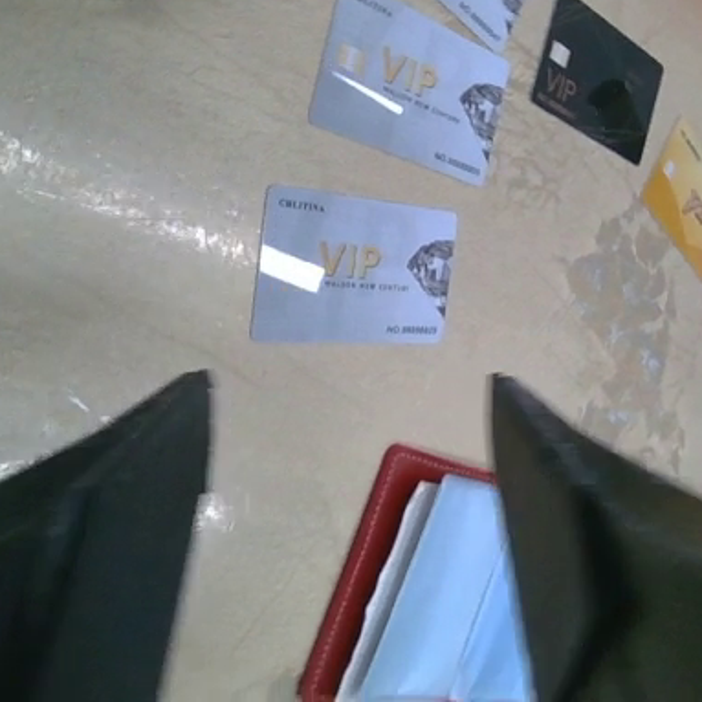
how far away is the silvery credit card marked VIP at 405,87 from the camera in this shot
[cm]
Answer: 26.8 centimetres
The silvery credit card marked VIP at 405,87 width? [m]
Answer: 0.053 metres
